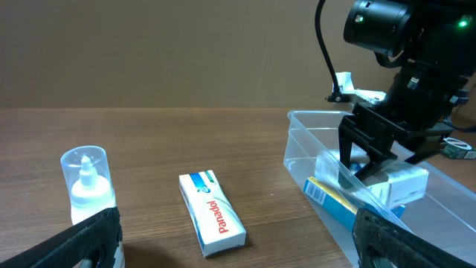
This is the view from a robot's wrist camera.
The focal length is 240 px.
Q: State whether the container at (439,217) appears left or right of the gripper.
A: right
Q: how much do we shift the wrist sideways to center the fingers on the bottle
Measure in millimetres. No need to be exact.
A: 116 millimetres to the left
Q: Along the approach axis, how far is the bottle ahead of the jaws, in millimetres? No need to be exact.
A: 81 millimetres
Q: Would the container at (439,217) remain out ahead of the end effector after it moves 120 millimetres forward? Yes or no?
A: yes
